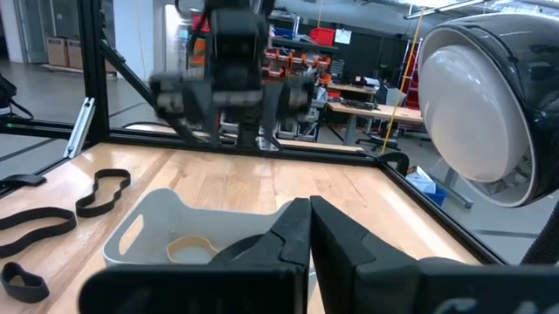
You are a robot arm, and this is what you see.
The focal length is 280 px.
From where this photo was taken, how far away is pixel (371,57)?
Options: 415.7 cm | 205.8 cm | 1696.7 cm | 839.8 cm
415.7 cm
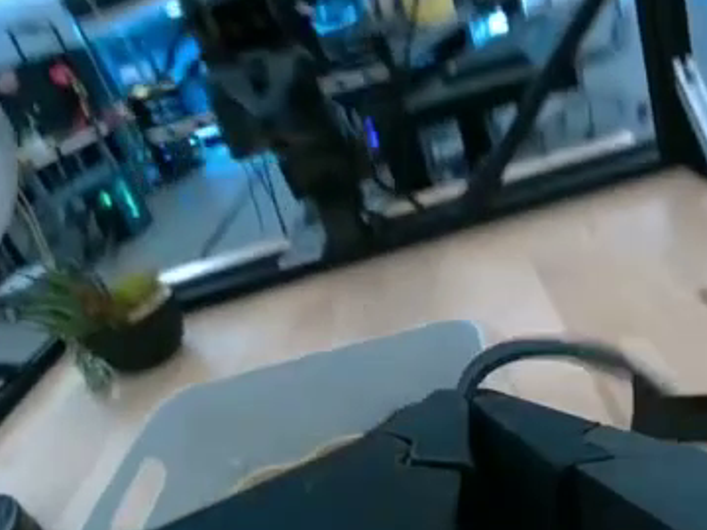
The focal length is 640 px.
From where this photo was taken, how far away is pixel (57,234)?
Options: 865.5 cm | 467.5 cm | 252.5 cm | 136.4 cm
467.5 cm
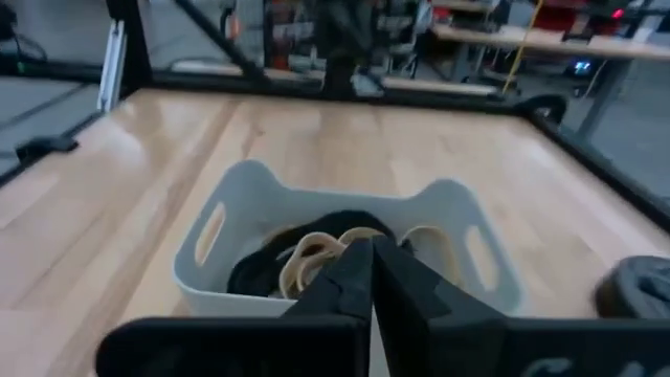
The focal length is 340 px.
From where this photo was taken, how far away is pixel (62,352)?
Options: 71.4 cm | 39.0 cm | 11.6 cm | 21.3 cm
21.3 cm
